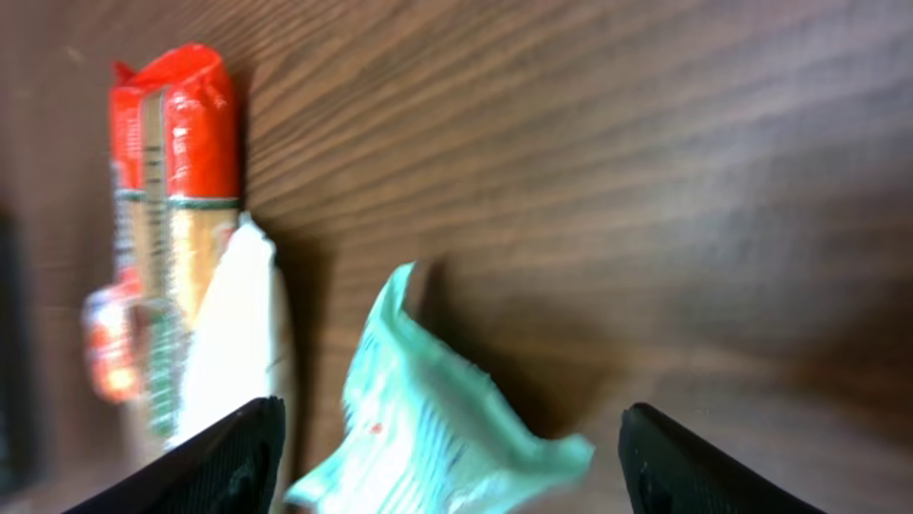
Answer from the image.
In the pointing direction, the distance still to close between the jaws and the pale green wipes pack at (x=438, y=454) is 0.017 m.
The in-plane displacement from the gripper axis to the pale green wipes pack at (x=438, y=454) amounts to 0.004 m left and 0.027 m down.
